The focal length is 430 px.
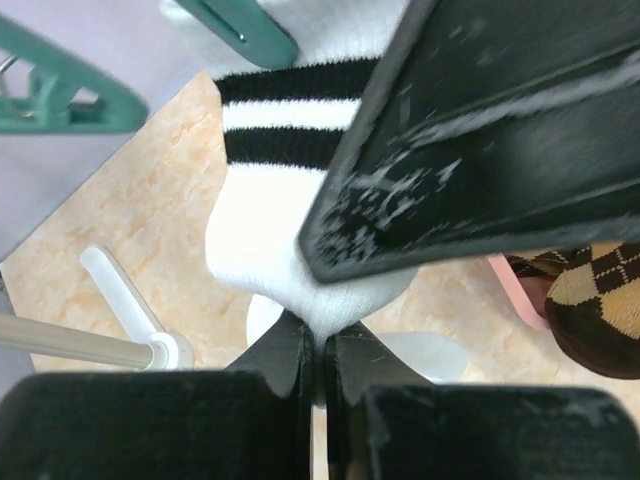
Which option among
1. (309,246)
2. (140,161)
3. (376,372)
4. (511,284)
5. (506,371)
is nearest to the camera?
(376,372)

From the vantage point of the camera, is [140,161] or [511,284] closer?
[511,284]

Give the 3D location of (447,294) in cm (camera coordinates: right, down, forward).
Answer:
(11.6, 4.9, 39.2)

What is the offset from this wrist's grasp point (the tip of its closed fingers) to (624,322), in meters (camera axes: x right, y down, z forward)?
(0.187, 0.031, 0.113)

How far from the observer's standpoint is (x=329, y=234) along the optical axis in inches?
3.44

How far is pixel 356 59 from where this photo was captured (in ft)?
0.315

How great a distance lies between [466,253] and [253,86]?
6.6cm

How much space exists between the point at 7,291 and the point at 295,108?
2.167 feet

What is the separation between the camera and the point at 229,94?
0.367ft

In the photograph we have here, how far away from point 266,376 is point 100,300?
1.731 feet

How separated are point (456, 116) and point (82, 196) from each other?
645mm

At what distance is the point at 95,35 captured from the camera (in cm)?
52.0

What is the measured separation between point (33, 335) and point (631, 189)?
0.365 metres

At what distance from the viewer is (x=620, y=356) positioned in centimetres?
25.1

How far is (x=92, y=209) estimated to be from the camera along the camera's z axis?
0.589 m

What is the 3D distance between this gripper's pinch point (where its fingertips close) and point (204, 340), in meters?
0.349

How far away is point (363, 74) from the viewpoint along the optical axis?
0.315 feet

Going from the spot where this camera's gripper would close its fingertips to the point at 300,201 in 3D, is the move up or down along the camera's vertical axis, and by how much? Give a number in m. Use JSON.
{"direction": "up", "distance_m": 0.029}

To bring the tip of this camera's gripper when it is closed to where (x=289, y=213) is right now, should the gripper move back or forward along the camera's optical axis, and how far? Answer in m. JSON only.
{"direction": "back", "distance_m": 0.042}

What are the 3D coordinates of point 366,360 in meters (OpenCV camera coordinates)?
(0.009, 0.023, 0.083)

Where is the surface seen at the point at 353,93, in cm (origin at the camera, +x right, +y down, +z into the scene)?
(0.8, -3.3, 9.8)

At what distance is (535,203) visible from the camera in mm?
73

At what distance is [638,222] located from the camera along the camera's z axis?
0.063 m

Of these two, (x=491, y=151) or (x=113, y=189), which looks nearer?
(x=491, y=151)

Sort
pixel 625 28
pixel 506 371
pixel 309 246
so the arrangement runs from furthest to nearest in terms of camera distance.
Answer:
pixel 506 371 → pixel 309 246 → pixel 625 28

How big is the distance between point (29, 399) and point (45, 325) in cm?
35.4

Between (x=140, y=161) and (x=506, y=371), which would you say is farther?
(x=140, y=161)
